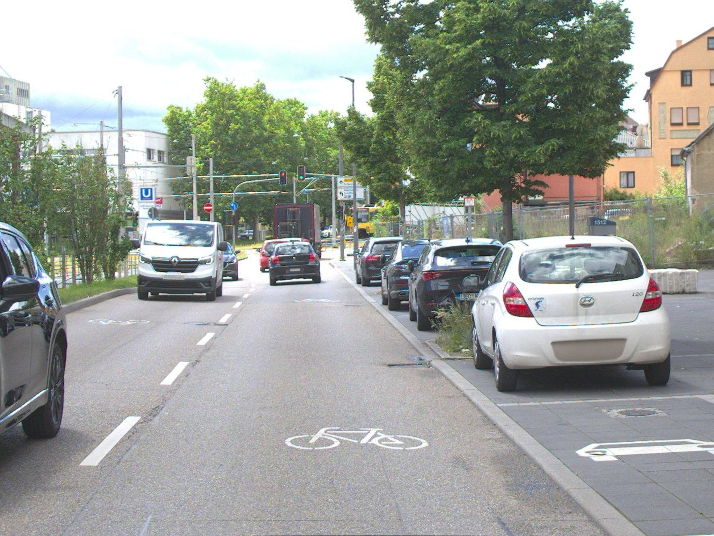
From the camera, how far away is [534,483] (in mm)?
9788

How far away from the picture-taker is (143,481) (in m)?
9.76

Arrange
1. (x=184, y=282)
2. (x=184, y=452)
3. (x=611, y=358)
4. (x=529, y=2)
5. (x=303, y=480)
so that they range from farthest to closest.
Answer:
(x=184, y=282) → (x=529, y=2) → (x=611, y=358) → (x=184, y=452) → (x=303, y=480)

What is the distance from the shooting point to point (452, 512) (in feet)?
29.0

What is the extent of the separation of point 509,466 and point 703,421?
258 cm

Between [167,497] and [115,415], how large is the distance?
14.3 ft

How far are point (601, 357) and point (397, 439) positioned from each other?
331 cm

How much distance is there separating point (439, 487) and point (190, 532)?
2.15 metres

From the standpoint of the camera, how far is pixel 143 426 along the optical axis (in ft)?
41.3

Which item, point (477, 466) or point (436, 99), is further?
point (436, 99)

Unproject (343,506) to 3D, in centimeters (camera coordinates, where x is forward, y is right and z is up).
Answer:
(891, -8, -138)

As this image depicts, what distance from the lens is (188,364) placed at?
18691mm

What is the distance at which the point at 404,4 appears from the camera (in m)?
20.2

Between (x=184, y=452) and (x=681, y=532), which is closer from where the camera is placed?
(x=681, y=532)

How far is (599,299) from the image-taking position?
47.6ft

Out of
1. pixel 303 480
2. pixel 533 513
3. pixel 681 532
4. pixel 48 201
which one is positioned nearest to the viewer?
pixel 681 532

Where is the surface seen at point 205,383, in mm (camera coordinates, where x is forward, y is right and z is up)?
(16248, -1613, -1216)

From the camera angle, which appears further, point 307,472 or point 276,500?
point 307,472

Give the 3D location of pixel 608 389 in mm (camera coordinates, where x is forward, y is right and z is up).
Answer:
(15111, 2484, -1188)

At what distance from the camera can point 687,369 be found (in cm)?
1681

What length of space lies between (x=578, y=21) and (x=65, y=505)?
11857 mm

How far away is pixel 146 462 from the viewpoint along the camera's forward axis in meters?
10.6

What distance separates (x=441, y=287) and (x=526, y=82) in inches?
220
